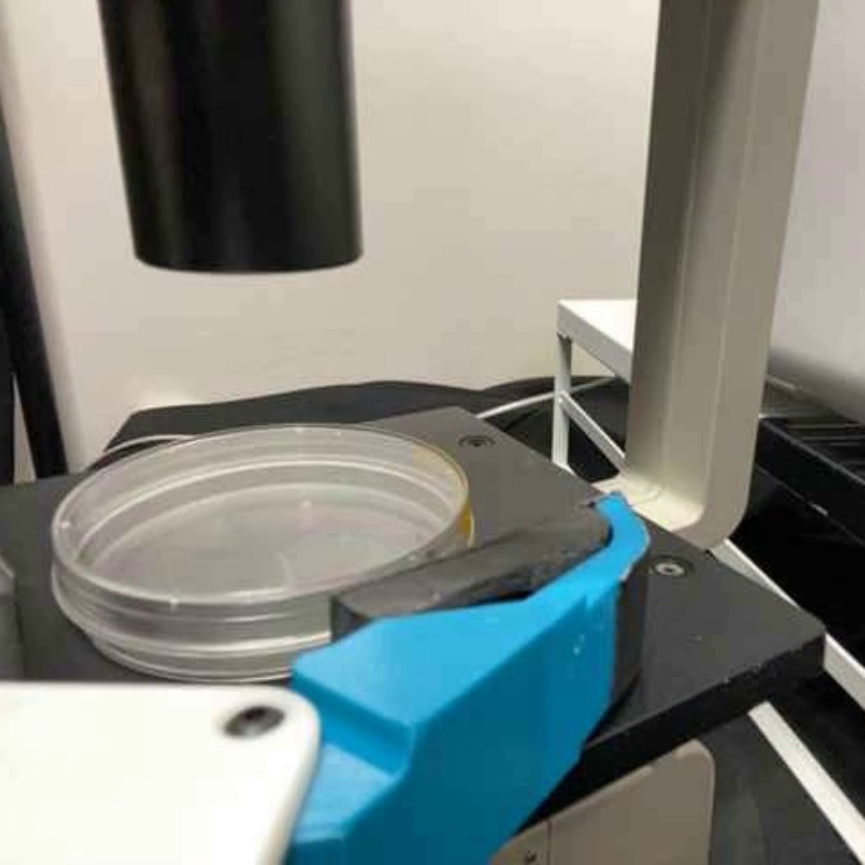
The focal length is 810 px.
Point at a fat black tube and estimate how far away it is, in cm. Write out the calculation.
Position in the image: (238, 145)
Endpoints: (120, 140), (354, 127)
Span in pixels = √((354 - 120)² + (140 - 127)²) = 234 px
Actual span ≈ 4.1 cm
Distance from the camera = focal length × actual span / span in pixels = 810 × 4.1 / 234 = 14.2 cm
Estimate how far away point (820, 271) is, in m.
0.36
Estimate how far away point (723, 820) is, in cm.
35.6
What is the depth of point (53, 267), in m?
0.75
